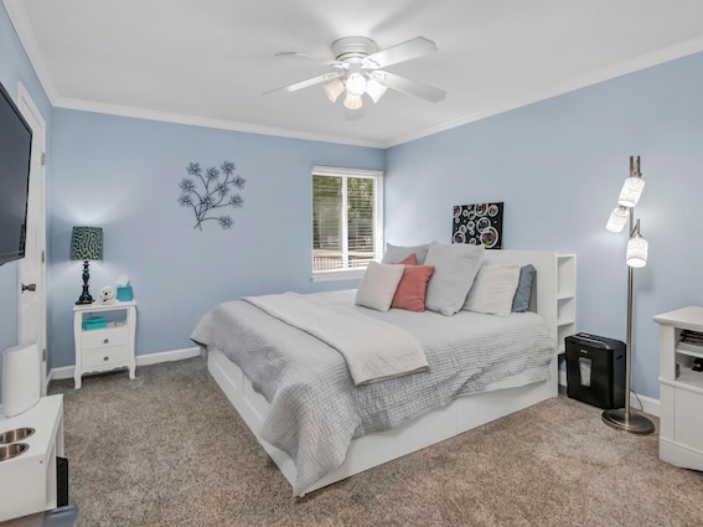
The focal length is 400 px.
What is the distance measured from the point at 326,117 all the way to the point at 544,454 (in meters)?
3.41

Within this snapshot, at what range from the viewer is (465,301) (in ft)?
10.6

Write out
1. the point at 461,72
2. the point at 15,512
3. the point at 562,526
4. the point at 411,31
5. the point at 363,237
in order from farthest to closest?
the point at 363,237 > the point at 461,72 > the point at 411,31 > the point at 562,526 > the point at 15,512

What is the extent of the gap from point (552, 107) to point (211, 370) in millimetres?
3632

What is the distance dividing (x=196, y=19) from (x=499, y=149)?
2.79m

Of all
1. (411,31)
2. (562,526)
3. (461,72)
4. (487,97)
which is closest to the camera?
(562,526)

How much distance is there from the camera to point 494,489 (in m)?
1.98

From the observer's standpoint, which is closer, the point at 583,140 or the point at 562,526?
the point at 562,526

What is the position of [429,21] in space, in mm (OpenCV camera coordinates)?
(439, -1367, 2283)

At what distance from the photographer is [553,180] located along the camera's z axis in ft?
11.2

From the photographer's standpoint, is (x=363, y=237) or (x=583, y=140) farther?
(x=363, y=237)

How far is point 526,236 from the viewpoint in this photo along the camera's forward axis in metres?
3.65

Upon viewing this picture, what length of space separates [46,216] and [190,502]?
108 inches

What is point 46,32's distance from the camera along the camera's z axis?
2368mm

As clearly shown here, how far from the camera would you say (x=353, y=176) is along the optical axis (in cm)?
517

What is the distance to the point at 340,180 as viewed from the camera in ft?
16.7

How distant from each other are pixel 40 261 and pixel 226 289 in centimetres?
166

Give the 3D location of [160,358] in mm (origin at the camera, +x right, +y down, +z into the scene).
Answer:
(-1888, 942, 3930)

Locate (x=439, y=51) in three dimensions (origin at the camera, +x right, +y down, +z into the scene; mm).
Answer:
(575, -1390, 2649)

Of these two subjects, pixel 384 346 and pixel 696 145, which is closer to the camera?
pixel 384 346

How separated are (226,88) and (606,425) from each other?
370 cm

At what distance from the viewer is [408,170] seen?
491cm

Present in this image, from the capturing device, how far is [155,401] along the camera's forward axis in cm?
299
